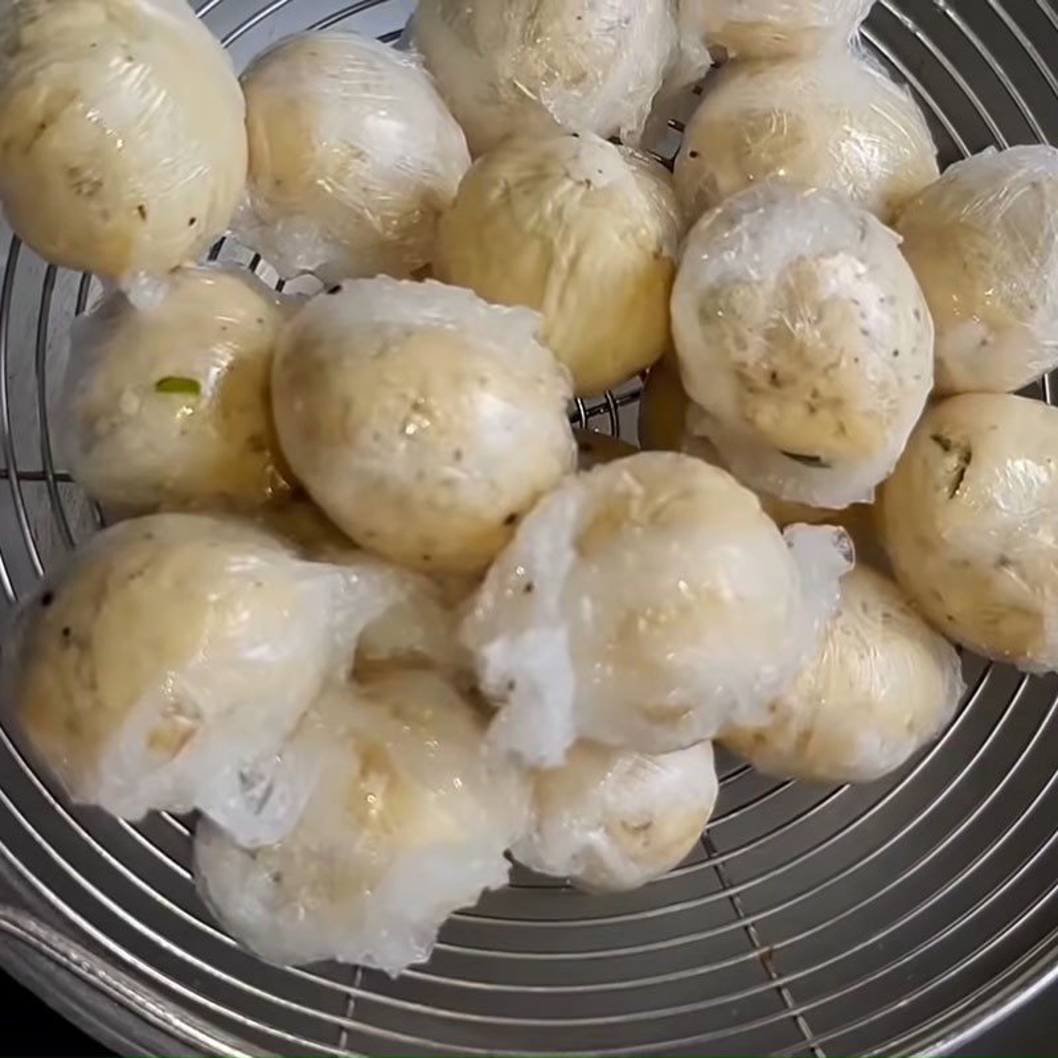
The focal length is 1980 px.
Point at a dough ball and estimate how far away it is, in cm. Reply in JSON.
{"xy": [646, 611], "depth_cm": 28.4}
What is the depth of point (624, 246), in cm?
31.1
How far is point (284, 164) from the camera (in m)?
0.322
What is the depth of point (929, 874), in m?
0.384
